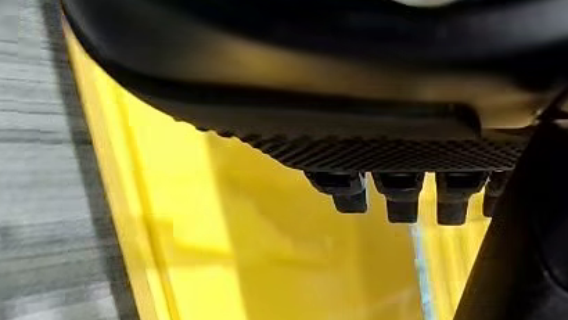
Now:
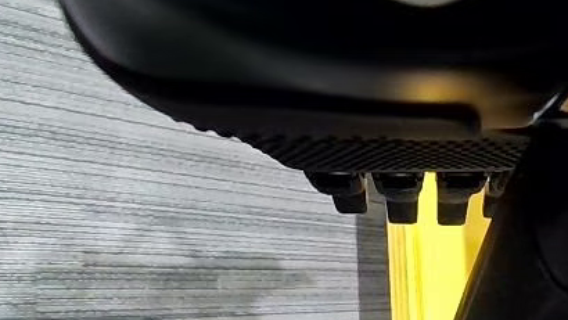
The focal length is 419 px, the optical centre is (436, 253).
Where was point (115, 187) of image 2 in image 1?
out of view
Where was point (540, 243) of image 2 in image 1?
on the gripper
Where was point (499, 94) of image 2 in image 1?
on the gripper
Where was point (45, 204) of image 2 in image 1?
out of view
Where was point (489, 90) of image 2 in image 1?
on the gripper
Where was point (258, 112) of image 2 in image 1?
on the gripper
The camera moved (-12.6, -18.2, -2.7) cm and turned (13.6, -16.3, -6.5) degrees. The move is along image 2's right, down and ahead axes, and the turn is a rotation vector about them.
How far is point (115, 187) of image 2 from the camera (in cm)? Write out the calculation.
Same point in image 1: out of view, so can't triangulate
Estimated depth ≈ 51.7 cm
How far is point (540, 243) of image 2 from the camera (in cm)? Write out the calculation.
Same point in image 1: it moves with the camera, so can't triangulate
Estimated depth ≈ 6.1 cm
